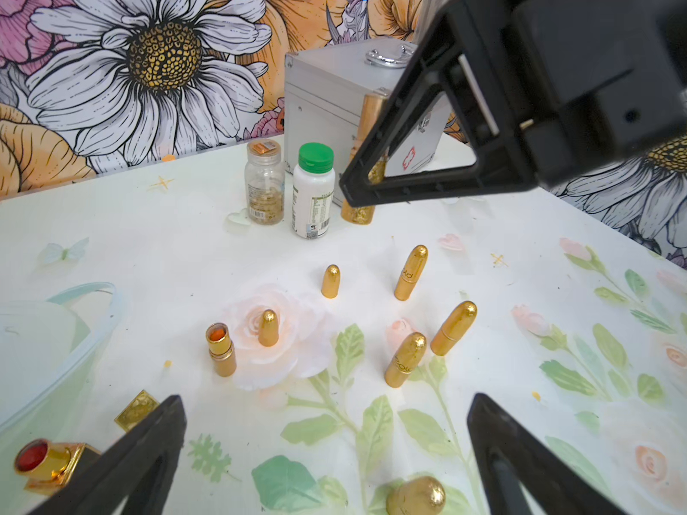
the surface at (498, 277) camera range (millimetres):
401
farther target (the surface at (62, 155), the surface at (100, 294)):
surface at (62, 155)
camera distance difference the surface at (368, 29) vs the surface at (642, 319) (millimetres):
194
larger camera distance the surface at (114, 163) or the surface at (185, 395):
surface at (114, 163)
